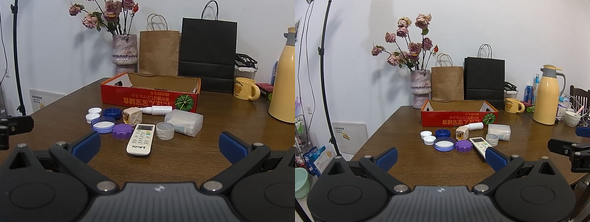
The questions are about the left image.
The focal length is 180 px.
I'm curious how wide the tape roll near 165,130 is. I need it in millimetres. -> 43 mm
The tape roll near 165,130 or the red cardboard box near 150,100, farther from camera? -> The red cardboard box
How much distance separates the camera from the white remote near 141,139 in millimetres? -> 377 mm
